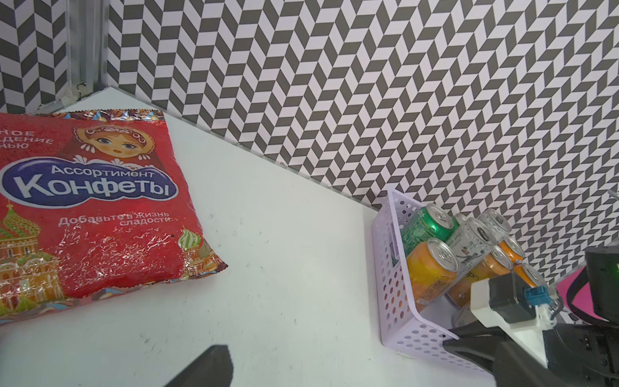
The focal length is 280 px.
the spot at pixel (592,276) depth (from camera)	22 centimetres.
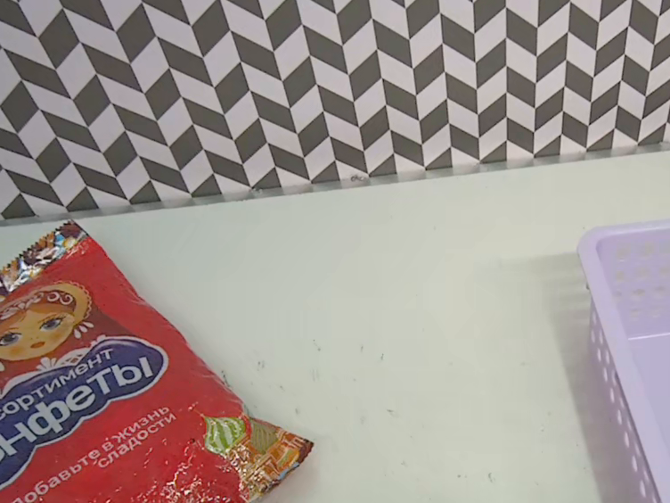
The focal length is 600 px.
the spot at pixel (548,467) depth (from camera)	31 centimetres.
